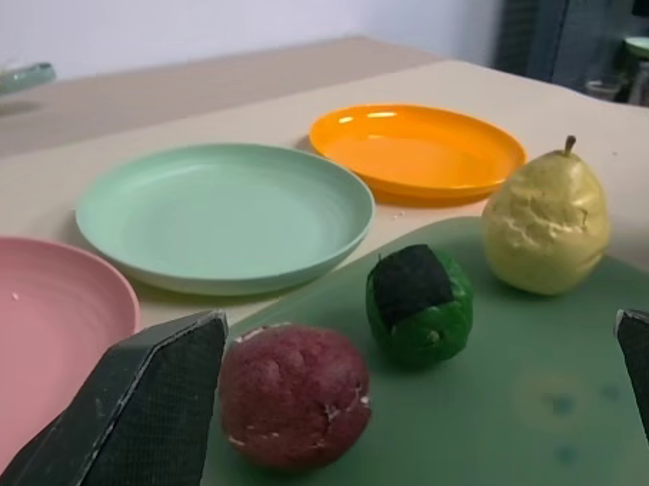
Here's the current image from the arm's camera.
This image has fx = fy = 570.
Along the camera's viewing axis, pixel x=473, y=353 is 29 centimeters out.
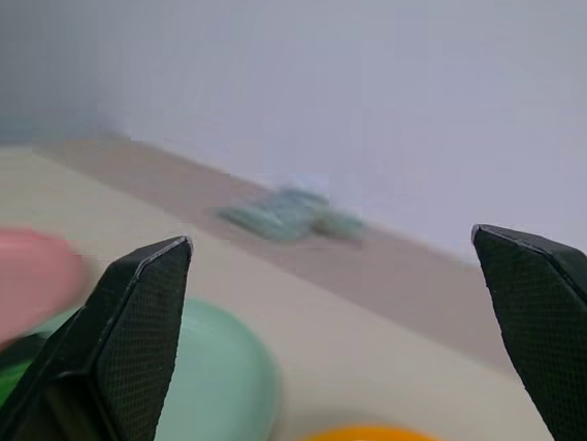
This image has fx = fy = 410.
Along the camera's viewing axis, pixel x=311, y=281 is 45 centimeters out.
